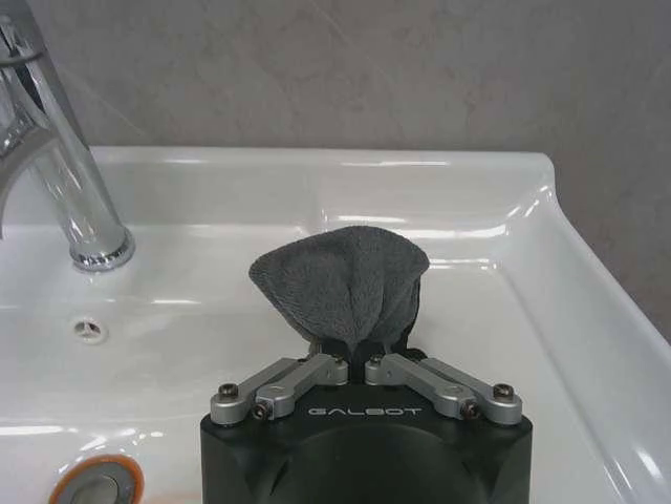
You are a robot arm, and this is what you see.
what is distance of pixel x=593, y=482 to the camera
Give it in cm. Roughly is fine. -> 22
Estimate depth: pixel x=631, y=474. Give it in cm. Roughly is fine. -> 22
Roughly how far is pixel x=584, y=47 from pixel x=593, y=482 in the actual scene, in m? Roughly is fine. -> 0.31
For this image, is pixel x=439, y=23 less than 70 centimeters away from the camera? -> yes
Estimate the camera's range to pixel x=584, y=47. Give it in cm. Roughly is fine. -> 32
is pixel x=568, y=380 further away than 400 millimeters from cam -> no
